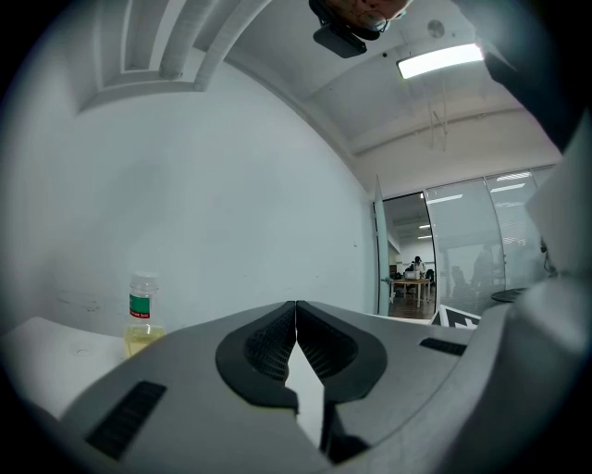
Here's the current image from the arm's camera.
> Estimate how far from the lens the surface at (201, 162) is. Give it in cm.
about 51.2 cm
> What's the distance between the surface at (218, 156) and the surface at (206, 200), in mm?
about 236 mm
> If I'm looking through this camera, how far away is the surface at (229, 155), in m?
about 0.616 m
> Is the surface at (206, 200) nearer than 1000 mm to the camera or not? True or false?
true
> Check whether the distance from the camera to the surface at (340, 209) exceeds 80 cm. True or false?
true
